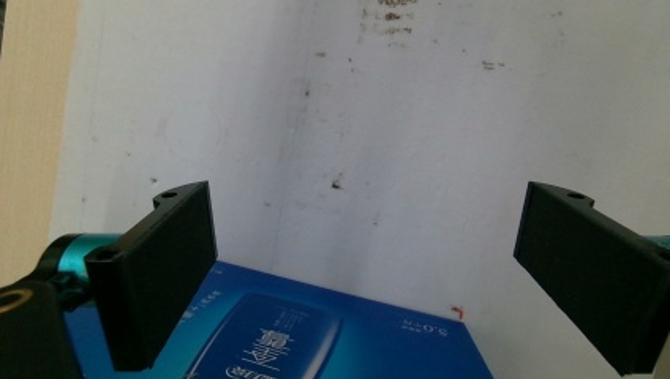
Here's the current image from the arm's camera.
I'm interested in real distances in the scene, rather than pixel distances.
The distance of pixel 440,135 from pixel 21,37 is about 0.369 meters.
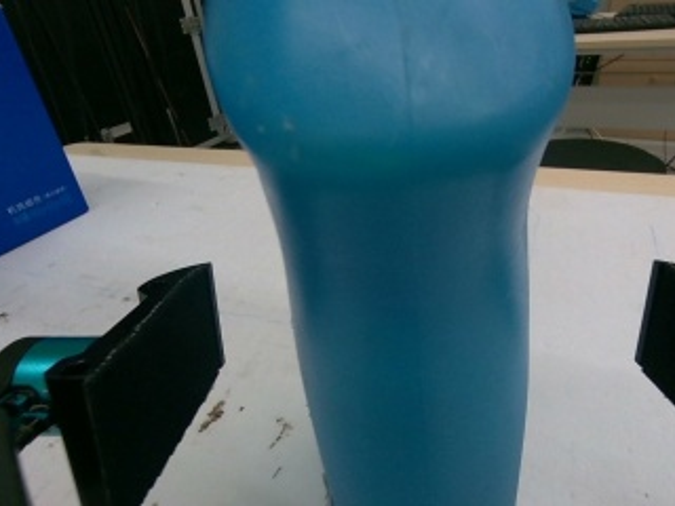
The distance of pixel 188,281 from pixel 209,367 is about 0.019 meters.
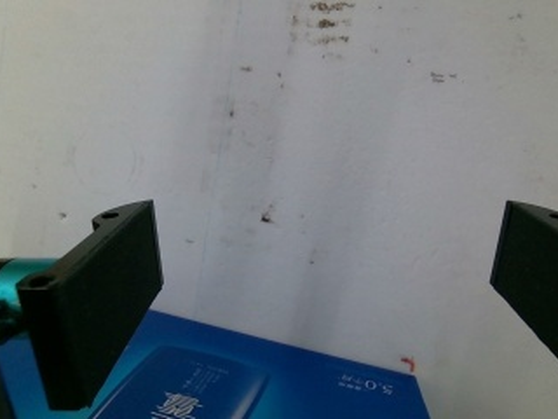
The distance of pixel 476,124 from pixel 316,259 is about 0.136 meters.
